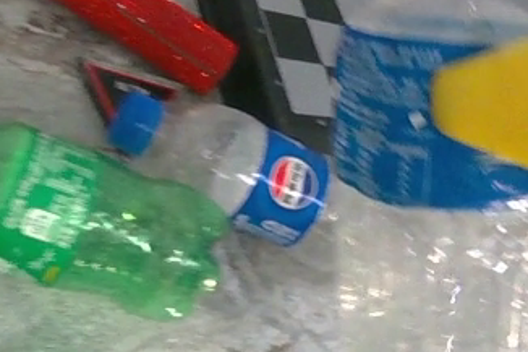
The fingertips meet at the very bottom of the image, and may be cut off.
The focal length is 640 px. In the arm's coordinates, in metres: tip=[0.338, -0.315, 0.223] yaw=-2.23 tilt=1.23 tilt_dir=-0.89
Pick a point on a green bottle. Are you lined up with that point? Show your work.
Green bottle: pixel (20, 200)
Where the gripper would land if lowered vertically: below the picture
Error right in the picture ≈ -0.008 m
Error up in the picture ≈ 0.094 m
Picture right, in the arm's axes = (cos(yaw), sin(yaw)) = (cos(-2.23), sin(-2.23)) = (-0.612, -0.790)
Picture up, in the arm's axes = (-sin(yaw), cos(yaw)) = (0.790, -0.612)
Move = error right × picture right + error up × picture up = -0.008 × (-0.612, -0.790) + 0.094 × (0.790, -0.612) = (0.079, -0.051) m
Target = tip + move = (0.338, -0.315) + (0.079, -0.051) = (0.417, -0.366) m
Distance to move = √(0.079² + (-0.051)²) = 0.094 m
Lined up (within 0.02 m)? 0.094 ≥ 0.02, so no
